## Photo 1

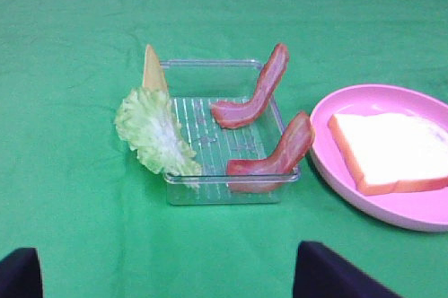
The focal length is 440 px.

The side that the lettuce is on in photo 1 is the left.
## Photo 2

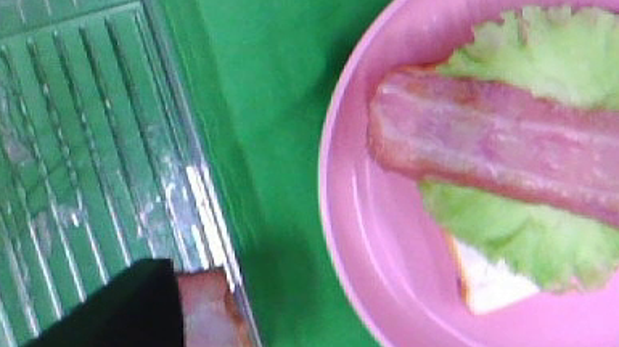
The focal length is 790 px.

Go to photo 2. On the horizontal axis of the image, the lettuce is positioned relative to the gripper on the right.
